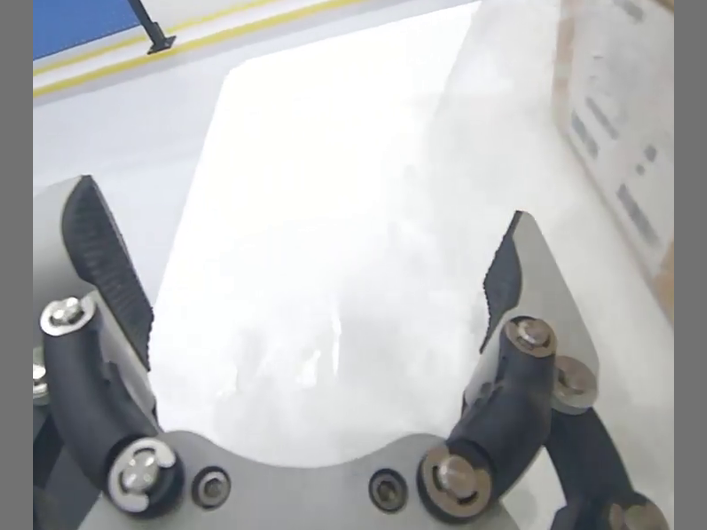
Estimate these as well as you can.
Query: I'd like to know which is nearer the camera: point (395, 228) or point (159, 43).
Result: point (395, 228)
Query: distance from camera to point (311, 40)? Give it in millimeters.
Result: 1651
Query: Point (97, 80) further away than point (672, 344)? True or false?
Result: true
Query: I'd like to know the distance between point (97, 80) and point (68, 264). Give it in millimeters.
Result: 2324
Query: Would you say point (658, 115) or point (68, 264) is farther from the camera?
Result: point (658, 115)
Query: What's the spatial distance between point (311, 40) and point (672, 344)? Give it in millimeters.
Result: 1785
